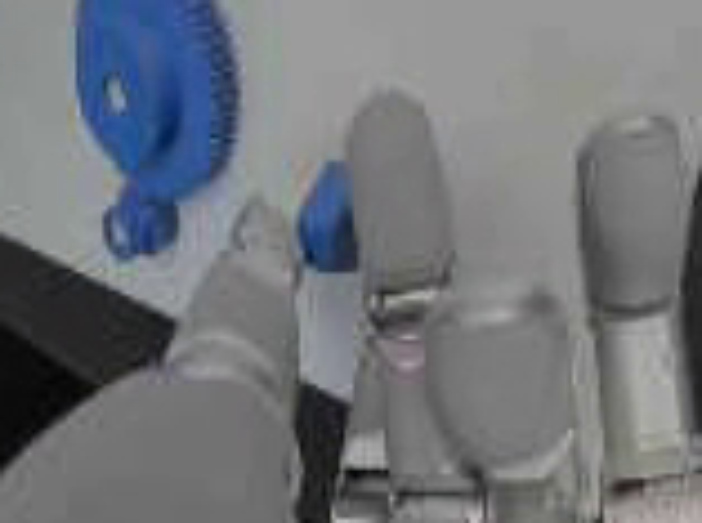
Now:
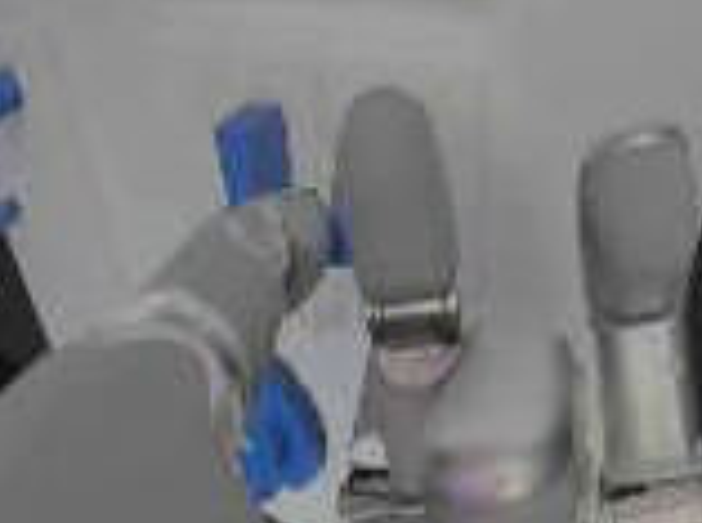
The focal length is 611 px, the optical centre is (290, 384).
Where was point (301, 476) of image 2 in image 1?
[192, 155]
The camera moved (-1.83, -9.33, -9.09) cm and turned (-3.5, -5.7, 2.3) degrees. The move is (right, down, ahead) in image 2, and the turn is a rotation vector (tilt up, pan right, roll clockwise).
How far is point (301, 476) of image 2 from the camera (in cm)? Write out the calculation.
Match in image 1: (192, 155)
Lens distortion: too large to triangulate
Estimated depth: about 25.8 cm
